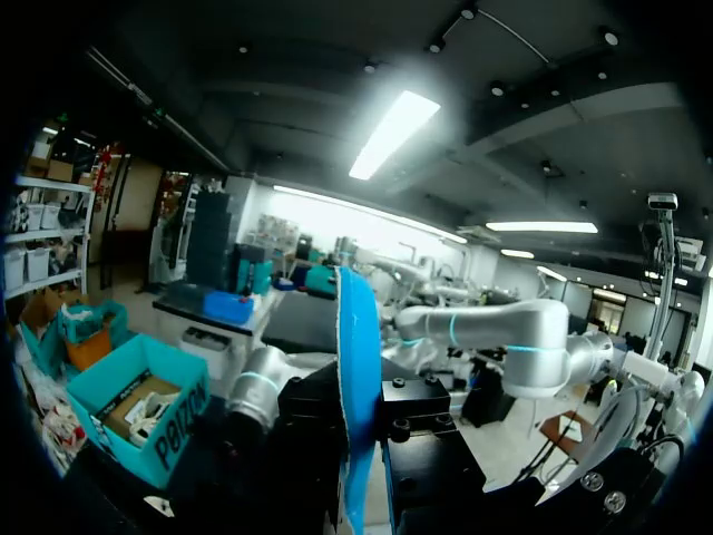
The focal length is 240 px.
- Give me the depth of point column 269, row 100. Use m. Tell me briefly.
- Estimated at 2.35 m.
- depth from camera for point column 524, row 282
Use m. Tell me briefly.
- About 5.16 m from the camera.
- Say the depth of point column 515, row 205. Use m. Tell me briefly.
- 3.44 m.
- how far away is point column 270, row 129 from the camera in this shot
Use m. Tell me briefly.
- 3.19 m.
